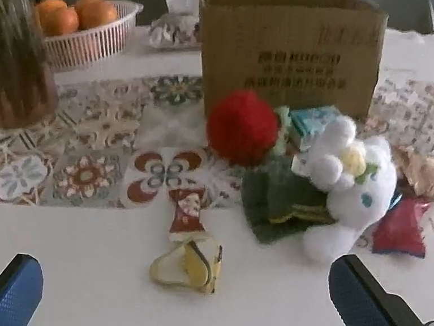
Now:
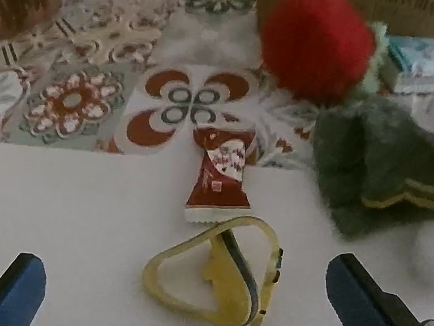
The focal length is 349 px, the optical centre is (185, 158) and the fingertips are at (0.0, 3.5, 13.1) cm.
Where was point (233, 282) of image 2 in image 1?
[198, 265]
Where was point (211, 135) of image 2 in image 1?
[179, 193]
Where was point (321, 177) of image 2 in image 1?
[246, 209]
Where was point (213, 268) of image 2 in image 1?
[186, 261]
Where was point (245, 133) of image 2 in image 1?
[199, 190]
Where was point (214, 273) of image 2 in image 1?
[187, 263]
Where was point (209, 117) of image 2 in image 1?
[177, 181]
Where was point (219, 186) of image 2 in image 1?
[186, 220]
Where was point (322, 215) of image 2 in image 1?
[248, 231]
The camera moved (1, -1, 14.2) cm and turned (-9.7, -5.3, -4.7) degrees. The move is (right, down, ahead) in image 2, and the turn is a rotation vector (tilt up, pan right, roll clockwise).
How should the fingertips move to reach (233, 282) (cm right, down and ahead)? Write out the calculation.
In image 1: (198, 265)
Lens distortion: small
With the camera's turn undone = (198, 265) rotated by (9.7, 5.3, 4.7) degrees = (223, 205)
Parallax in y = 205 − 282 = -77 px
Pixels from centre = 205 − 158 = 47 px
Depth = (focal length × move down − pixels from centre × move ahead) ÷ parallax = (349 × (-1) − 47 × 14.2) ÷ (-77) = (-349 − 667.4) ÷ (-77) = -1016.4 ÷ (-77) = 13.2 cm
Right of the camera ≈ 1.9 cm
Down from the camera ≈ 5.0 cm
From the fingertips = (right, down, depth) − fingertips = (1.9, 5.0, 13.2) − (0.0, 3.5, 13.1) = (1.9, 1.5, 0.1) cm
Would the fingertips close on that exact spot? maybe
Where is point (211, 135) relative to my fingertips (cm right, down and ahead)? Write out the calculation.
In image 1: (179, 193)
Lens distortion: small
With the camera's turn undone = (179, 193) rotated by (9.7, 5.3, 4.7) degrees = (211, 135)
Parallax in x = 211 − 211 = 0 px, too small to triangulate
Estimated depth ≈ 19.5 cm
Right of the camera = (x − centre x) × depth ÷ focal length = (211 − 185) × 19.5 ÷ 349 = 1.5 cm
Down from the camera = (y − centre y) × depth ÷ focal length = (135 − 158) × 19.5 ÷ 349 = -1.3 cm
From the fingertips = (right, down, depth) − fingertips = (1.5, -1.3, 19.5) − (0.0, 3.5, 13.1) = (1.5, -4.8, 6.4) cm
Would the fingertips close on that exact spot? no
